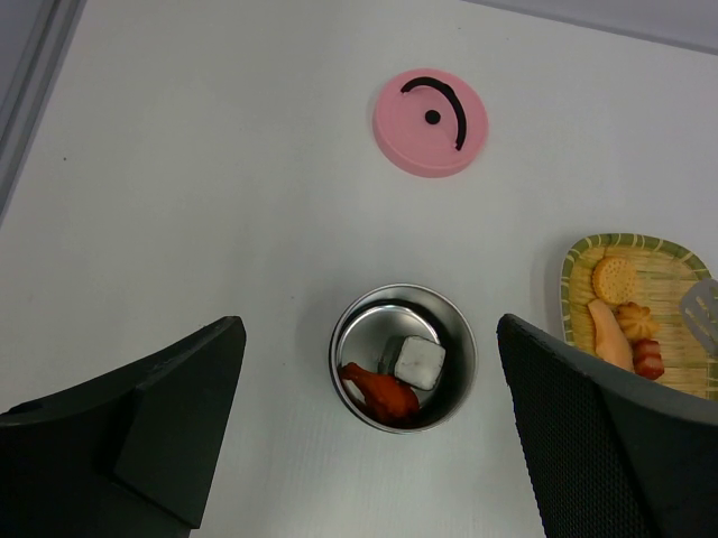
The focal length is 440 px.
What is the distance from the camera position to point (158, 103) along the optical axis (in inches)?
17.47

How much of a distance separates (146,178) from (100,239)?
71mm

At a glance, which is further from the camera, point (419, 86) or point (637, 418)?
point (419, 86)

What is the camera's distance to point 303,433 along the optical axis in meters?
0.38

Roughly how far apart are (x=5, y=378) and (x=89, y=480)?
15.26 inches

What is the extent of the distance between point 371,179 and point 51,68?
1.131 feet

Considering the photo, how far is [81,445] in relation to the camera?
0.223 ft

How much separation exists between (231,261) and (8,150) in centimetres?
23.8

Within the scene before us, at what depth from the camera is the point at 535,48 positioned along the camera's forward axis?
1.737 ft

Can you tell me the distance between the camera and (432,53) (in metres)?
0.51

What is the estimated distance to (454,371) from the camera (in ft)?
1.25

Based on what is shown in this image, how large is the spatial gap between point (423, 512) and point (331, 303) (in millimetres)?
199

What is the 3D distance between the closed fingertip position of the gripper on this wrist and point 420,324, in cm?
26.3

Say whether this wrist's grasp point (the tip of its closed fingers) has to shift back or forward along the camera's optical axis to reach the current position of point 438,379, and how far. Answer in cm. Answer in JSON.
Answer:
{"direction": "forward", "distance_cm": 23.6}

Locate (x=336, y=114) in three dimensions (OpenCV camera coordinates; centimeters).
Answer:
(-3.1, -16.5, 46.7)

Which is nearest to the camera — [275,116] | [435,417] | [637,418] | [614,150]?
[637,418]

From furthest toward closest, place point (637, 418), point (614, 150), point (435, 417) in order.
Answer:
point (614, 150) > point (435, 417) > point (637, 418)

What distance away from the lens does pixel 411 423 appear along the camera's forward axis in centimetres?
36.0

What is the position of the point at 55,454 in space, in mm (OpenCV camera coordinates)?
(-45, 27, 63)

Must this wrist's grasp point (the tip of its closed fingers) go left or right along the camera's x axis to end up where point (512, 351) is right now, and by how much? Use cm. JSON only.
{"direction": "right", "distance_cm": 4.4}

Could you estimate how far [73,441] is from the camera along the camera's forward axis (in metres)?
0.07

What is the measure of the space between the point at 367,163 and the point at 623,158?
300 millimetres

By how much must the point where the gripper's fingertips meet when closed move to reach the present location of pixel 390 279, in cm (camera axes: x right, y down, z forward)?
(2.4, -0.9, 27.7)

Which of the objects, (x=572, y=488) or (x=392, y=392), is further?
(x=392, y=392)

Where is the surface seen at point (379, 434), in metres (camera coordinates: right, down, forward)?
(0.013, 0.146, 0.387)

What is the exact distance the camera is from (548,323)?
1.428 feet

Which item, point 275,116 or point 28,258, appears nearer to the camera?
point 28,258
